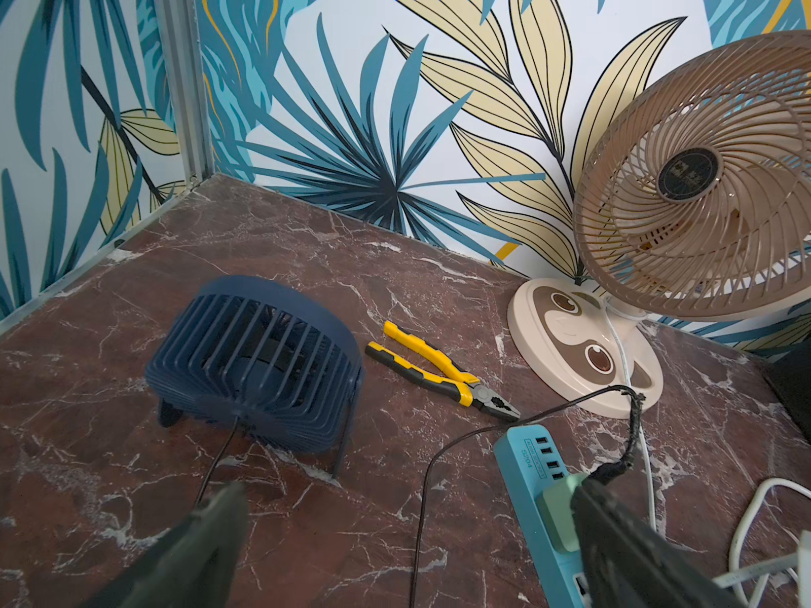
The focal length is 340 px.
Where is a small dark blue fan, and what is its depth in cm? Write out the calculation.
Location: (258, 357)
Edges: (241, 425), (280, 285)
Apparent size = √((280 - 241)² + (425 - 285)²) = 145 px
True size ≈ 9.1 cm
Distance = focal length × true size / apparent size = 340 × 9.1 / 145 = 21.3 cm
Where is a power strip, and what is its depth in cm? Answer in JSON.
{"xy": [528, 457], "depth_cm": 31.3}
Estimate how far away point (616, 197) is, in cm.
38.0
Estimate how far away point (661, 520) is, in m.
0.34
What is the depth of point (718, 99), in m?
0.31
